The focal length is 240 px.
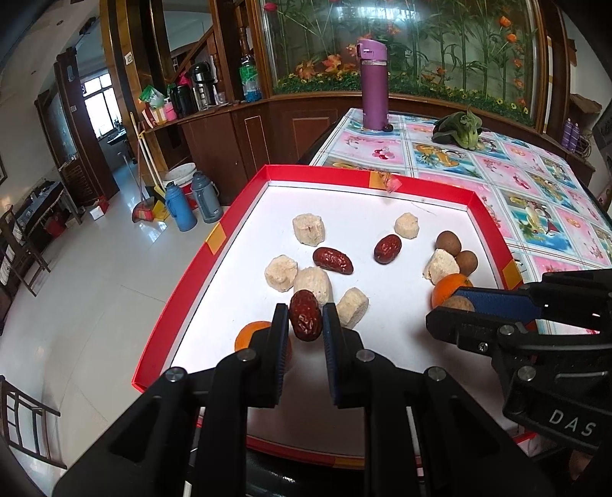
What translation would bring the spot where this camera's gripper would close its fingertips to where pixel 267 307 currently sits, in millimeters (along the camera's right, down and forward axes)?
(-25, 5, 31)

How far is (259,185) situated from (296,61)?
4.304 ft

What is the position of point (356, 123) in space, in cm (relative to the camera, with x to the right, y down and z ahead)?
(12.6, -30.7, 49.3)

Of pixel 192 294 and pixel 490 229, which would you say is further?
pixel 490 229

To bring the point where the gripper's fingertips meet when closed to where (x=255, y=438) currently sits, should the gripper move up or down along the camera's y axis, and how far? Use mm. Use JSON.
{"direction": "down", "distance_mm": 68}

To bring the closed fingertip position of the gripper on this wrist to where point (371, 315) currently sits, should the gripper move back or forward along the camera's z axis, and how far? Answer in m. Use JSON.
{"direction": "forward", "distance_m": 0.021}

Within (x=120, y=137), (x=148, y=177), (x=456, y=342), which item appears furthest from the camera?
(x=120, y=137)

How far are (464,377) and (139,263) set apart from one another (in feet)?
5.802

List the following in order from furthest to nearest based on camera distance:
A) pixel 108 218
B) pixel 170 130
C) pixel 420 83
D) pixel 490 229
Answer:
pixel 108 218, pixel 170 130, pixel 420 83, pixel 490 229

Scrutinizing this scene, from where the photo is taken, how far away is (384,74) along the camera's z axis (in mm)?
376

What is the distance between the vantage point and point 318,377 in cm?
12.5

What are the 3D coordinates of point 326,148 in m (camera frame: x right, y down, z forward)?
(0.038, -0.170, 0.361)

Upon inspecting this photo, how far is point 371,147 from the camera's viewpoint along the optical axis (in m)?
0.387

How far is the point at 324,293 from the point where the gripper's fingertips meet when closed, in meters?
0.019

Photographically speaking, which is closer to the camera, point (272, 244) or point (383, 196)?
point (272, 244)

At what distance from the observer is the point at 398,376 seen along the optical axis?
6.4 centimetres

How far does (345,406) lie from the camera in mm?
66

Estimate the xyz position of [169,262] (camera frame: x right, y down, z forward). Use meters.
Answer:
(-0.855, 0.064, 1.326)

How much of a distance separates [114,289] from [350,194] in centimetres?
166.8

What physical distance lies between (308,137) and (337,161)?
44.14 inches

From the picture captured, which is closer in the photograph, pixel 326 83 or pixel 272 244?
pixel 272 244

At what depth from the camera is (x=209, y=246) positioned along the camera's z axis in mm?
178

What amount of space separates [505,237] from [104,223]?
3007mm

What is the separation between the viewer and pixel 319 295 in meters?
0.139

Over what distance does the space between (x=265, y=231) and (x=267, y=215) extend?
0.026 metres

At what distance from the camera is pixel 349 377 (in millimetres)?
71

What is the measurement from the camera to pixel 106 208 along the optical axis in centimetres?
217.4
